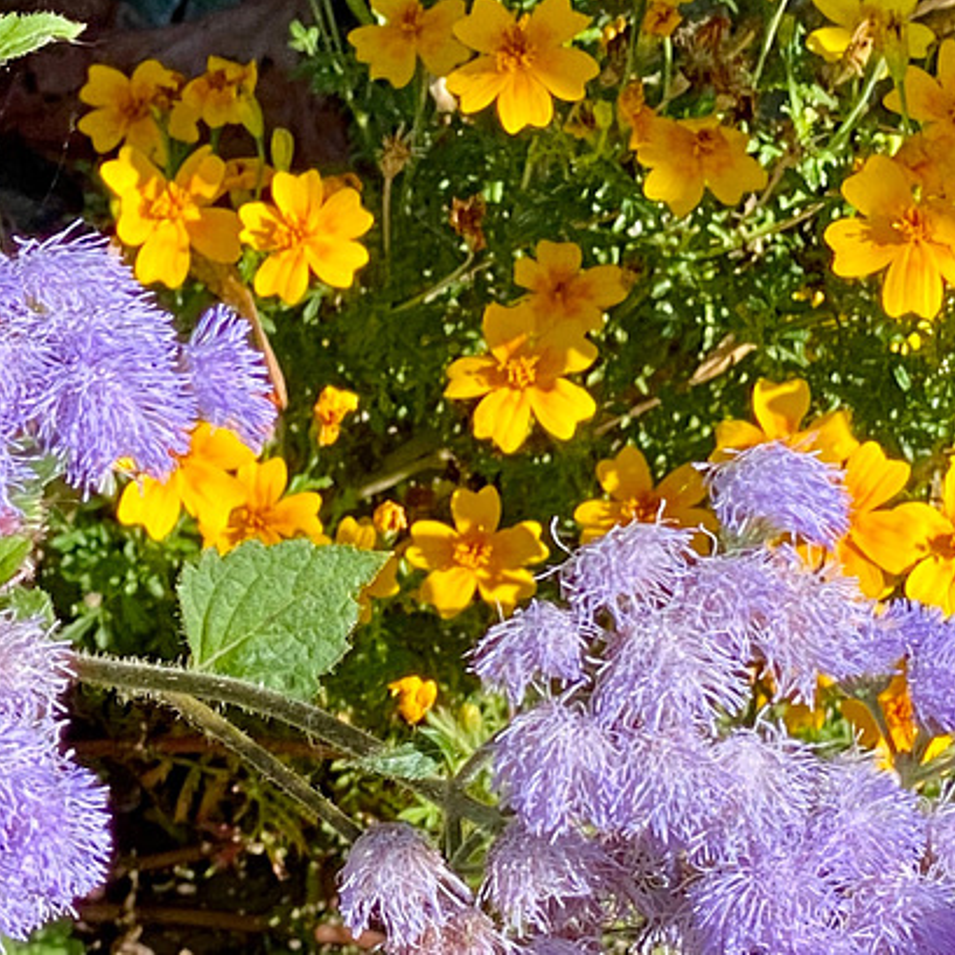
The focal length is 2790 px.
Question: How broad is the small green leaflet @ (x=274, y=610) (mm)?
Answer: About 23 mm

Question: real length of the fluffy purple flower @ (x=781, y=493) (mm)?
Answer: About 20 mm

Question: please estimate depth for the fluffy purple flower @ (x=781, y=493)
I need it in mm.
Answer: About 384 mm

